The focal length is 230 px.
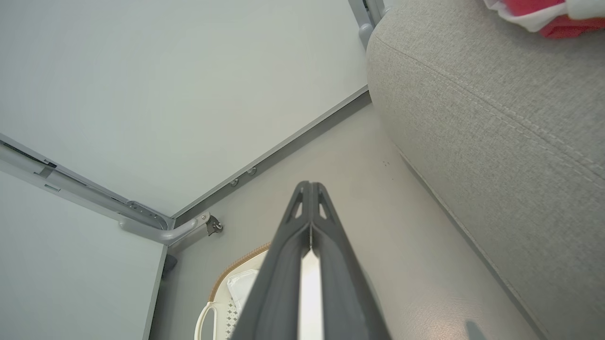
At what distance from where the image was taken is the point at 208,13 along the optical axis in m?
0.528

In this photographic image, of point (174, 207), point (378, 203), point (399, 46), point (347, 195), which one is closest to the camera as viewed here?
point (399, 46)

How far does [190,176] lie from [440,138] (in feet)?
2.598

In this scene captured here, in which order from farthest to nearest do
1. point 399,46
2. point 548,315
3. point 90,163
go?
point 90,163, point 399,46, point 548,315

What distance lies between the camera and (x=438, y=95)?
24.1 cm

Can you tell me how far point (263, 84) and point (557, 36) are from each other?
0.600 m

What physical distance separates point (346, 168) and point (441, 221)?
28.2 cm

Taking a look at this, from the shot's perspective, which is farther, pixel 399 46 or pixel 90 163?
pixel 90 163

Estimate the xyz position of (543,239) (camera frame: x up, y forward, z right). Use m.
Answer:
(-0.052, 0.163, 0.179)

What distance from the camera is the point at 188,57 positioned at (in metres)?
0.579

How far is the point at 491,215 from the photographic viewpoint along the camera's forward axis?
0.213 meters

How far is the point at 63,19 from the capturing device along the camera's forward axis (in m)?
0.473

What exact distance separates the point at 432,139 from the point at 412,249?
11.28 inches

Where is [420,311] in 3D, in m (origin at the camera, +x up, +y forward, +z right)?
(-0.250, 0.398, 0.208)

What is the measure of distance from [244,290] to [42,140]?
72.5 centimetres

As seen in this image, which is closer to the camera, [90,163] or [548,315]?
[548,315]

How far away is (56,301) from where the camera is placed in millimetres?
509

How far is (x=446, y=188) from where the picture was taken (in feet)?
0.957

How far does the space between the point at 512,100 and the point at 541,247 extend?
114 millimetres

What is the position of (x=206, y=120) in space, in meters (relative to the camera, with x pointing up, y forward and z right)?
(0.147, 0.696, -0.286)

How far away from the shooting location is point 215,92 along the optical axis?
0.649m

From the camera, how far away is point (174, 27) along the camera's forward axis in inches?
20.93

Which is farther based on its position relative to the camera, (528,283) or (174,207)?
(174,207)
